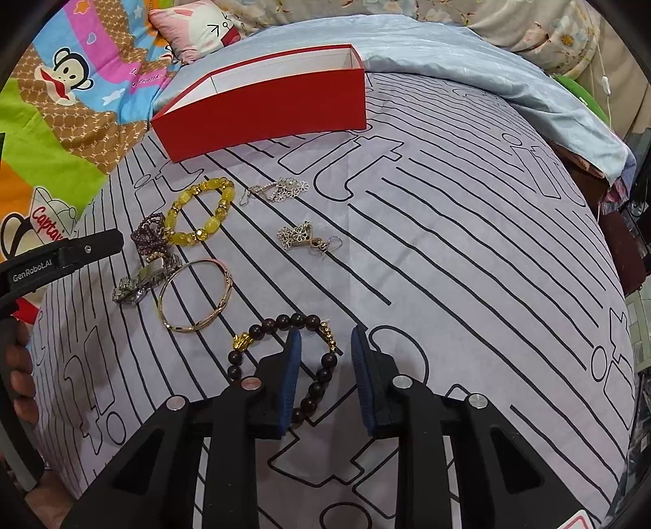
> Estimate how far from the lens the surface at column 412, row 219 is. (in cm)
15.8 cm
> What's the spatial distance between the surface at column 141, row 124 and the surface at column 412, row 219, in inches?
22.4 in
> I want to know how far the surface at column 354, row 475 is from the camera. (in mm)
91 mm
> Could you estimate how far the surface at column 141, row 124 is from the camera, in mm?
357 mm
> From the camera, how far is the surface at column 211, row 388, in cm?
12.1 cm
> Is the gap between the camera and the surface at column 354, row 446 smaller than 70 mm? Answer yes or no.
No
